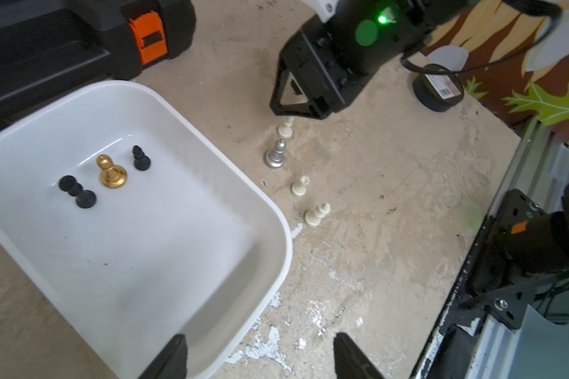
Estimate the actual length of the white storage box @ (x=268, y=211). Around 245 mm long.
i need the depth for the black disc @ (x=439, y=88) Close to 409 mm.
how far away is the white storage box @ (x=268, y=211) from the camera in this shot Roughly 225 mm.
